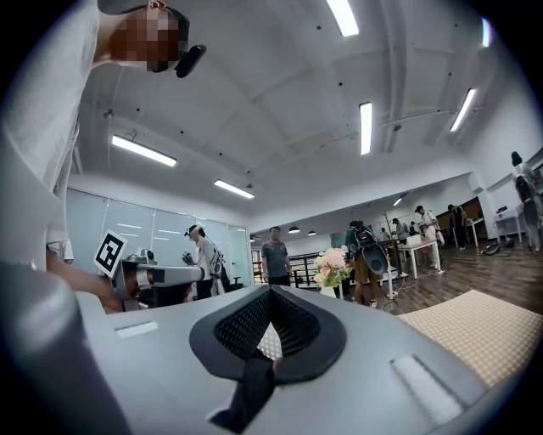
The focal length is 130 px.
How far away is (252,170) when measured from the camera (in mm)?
3721

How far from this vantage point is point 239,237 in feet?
14.58

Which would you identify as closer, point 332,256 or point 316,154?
point 332,256

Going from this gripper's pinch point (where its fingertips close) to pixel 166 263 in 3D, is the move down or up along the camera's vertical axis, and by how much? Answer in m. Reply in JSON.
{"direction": "down", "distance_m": 0.965}

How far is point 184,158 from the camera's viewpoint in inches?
105.32

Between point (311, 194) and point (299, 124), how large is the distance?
209.6 centimetres

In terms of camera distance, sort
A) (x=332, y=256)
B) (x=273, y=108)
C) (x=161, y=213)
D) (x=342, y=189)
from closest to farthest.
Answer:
(x=332, y=256), (x=273, y=108), (x=161, y=213), (x=342, y=189)

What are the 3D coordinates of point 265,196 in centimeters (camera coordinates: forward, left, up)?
(481.5, 25.4, 86.2)

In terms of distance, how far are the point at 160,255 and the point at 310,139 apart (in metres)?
4.46

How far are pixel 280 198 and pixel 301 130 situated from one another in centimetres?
236.0

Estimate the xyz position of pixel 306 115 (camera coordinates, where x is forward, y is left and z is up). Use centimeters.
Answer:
(215.3, -71.2, 211.1)

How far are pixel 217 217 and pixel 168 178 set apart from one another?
1856 millimetres

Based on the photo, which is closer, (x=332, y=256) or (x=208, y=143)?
(x=332, y=256)

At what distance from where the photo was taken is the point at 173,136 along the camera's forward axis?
6.776 ft

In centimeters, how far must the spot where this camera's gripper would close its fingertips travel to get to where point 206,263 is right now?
197.4

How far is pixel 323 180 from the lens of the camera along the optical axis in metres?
3.72

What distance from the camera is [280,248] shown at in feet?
7.46

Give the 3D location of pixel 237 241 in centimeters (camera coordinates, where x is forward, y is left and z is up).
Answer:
(430.5, 119.7, -77.3)

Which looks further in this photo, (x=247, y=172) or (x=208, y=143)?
(x=247, y=172)

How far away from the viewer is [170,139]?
6.911 feet

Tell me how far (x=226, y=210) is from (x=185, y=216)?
4.735ft

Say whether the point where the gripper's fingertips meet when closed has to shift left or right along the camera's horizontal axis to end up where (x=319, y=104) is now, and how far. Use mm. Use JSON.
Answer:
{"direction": "right", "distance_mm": 922}

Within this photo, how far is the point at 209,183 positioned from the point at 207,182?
0.300 ft

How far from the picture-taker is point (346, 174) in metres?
3.36

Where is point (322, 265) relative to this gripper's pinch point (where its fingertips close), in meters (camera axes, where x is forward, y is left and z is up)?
(0.403, -0.225, -0.144)

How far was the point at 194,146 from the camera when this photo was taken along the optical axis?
8.114 ft

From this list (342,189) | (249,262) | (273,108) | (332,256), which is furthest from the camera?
(249,262)
